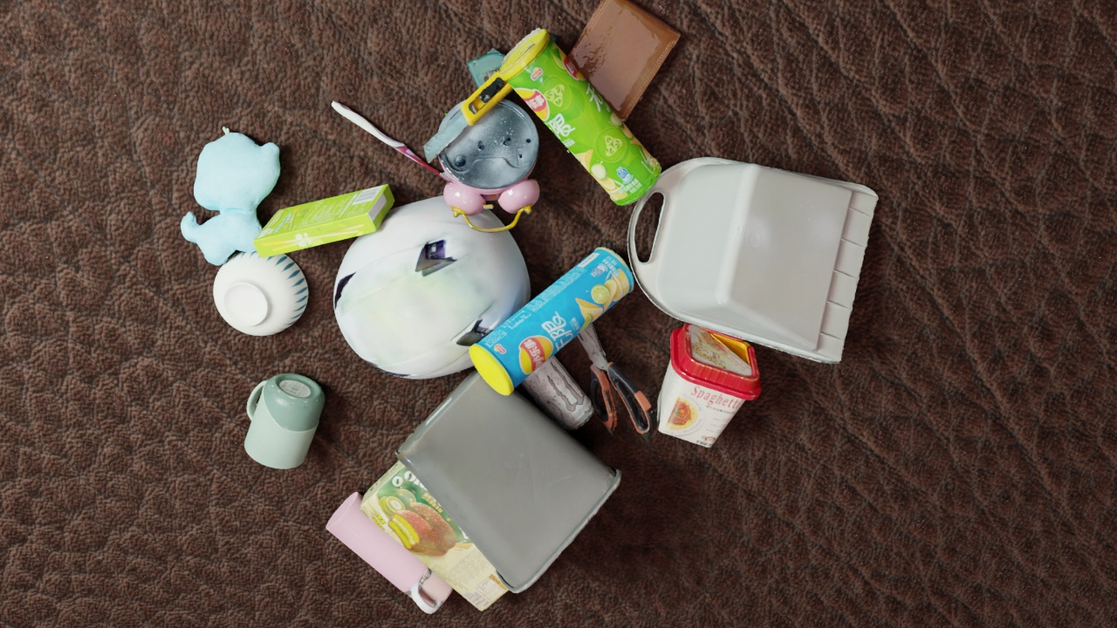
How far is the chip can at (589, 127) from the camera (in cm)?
91.9
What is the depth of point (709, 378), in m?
0.969
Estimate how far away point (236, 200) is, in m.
0.969
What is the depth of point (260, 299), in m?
0.997
